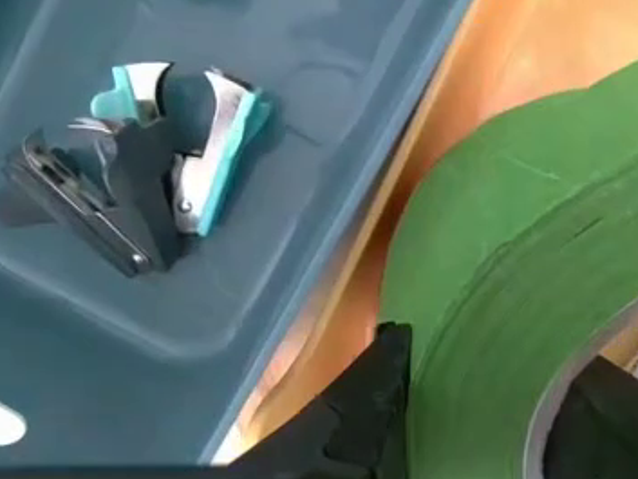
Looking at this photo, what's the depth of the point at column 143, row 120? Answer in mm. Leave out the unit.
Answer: 201
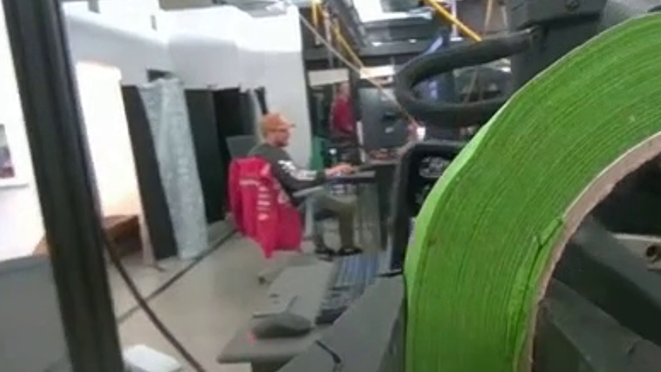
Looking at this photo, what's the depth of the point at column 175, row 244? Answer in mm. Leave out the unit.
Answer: 5524
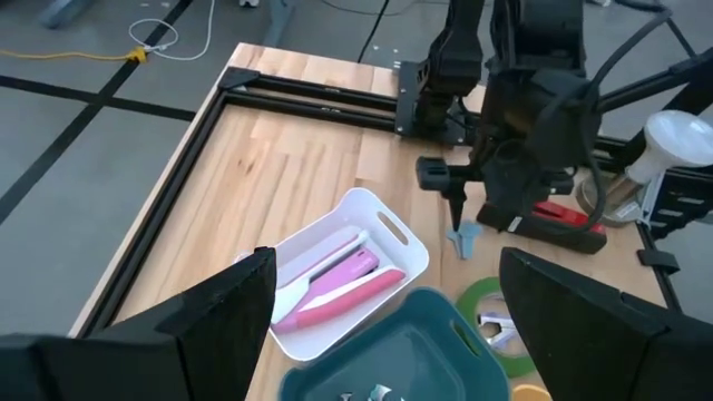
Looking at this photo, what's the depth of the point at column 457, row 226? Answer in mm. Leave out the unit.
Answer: 473
